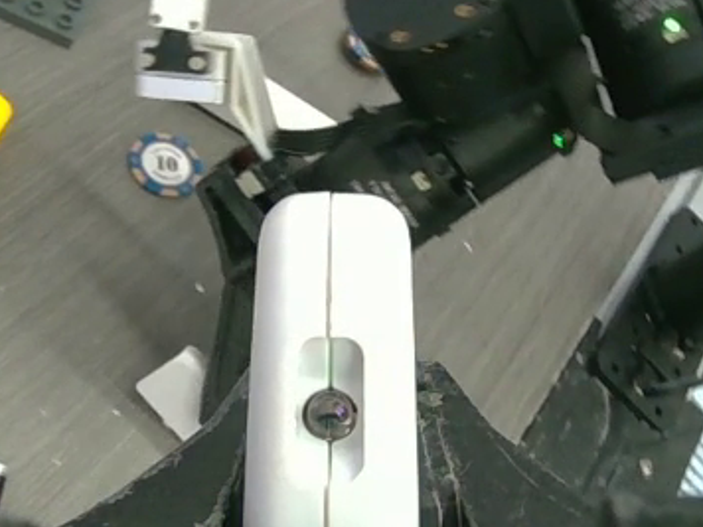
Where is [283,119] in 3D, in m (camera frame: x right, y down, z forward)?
(-0.039, -0.082, 0.490)

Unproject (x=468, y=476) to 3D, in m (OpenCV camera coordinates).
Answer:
(0.012, 0.022, 0.089)

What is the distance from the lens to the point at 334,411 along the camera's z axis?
8.2cm

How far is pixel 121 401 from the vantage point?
402mm

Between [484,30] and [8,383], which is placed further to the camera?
[8,383]

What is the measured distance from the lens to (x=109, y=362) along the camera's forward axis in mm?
407

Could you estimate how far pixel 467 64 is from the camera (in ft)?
0.917

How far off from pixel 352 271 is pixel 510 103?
238 millimetres

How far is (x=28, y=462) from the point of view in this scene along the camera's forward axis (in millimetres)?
370

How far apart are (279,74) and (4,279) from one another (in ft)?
0.731

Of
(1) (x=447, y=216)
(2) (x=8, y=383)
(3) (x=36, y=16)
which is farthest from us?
(3) (x=36, y=16)

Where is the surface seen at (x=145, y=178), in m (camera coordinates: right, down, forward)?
(-0.110, -0.045, 0.459)

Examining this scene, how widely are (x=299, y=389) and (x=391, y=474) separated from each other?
0.012 metres

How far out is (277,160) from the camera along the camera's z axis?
1.089 ft

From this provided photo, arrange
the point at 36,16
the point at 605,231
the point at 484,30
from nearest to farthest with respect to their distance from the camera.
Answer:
the point at 484,30 < the point at 36,16 < the point at 605,231

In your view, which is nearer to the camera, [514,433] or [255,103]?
[255,103]

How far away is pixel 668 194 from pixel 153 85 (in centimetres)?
48.1

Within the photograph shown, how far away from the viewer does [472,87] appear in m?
0.292

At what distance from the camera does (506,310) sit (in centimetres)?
54.2

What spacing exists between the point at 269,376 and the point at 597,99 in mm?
260

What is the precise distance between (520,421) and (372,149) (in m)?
0.236

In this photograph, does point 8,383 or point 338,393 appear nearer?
point 338,393

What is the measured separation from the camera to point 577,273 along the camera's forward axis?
1.928 ft
